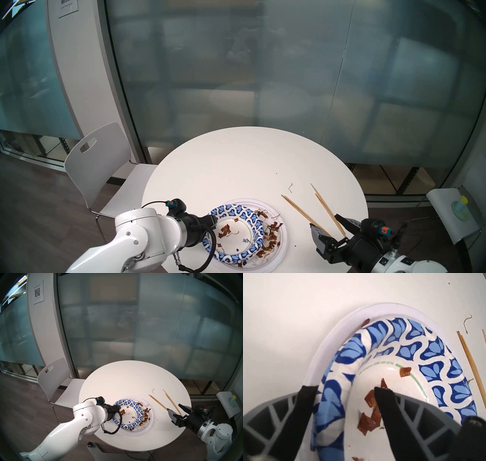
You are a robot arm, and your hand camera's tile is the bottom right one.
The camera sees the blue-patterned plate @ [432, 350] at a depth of 0.18 meters.
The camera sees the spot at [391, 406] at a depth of 0.10 meters.
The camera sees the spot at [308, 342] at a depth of 0.17 meters.
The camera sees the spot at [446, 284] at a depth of 0.35 meters.
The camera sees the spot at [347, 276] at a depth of 0.21 meters.
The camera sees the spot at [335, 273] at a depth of 0.20 meters.
